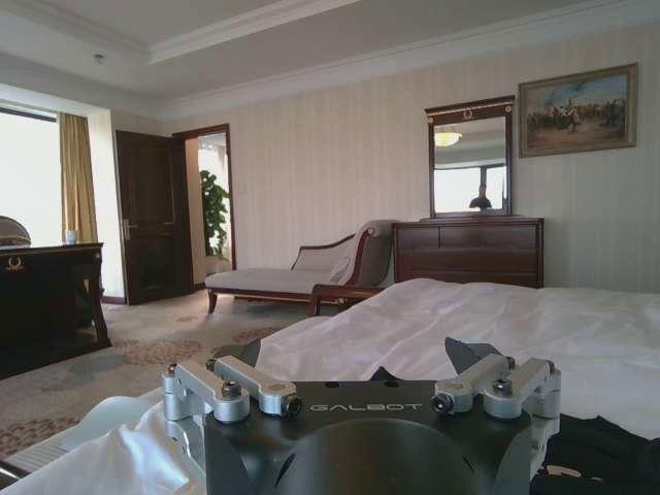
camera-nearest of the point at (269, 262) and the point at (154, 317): the point at (154, 317)
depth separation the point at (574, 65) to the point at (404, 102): 2.0 ft
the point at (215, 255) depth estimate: 17.8 ft
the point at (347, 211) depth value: 13.0 ft
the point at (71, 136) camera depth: 14.8 ft
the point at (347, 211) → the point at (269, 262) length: 3.5 ft
